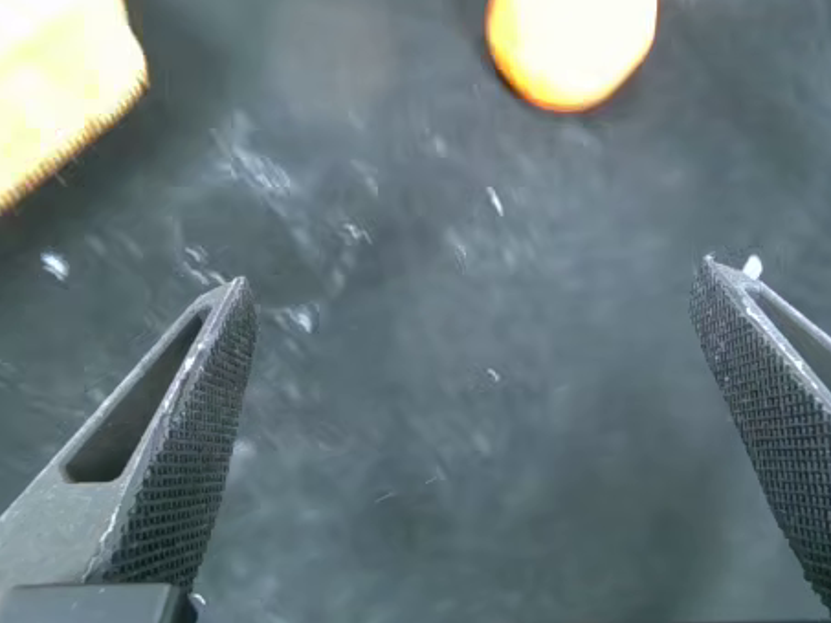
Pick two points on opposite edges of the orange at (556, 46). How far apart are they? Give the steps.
Real span ≈ 7.3 cm
Edge pixels: (490, 46), (650, 46)
Span in the image = 650 - 490 = 160 px
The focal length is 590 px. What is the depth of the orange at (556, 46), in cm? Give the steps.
Depth = focal length × real span / span in the image = 590 × 7.3 / 160 = 26.9 cm
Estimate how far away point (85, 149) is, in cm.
23.1
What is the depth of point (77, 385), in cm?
20.7
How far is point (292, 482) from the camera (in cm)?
21.8
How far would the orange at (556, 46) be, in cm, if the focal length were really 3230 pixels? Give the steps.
Depth = focal length × real span / span in the image = 3230 × 7.3 / 160 = 147.4 cm
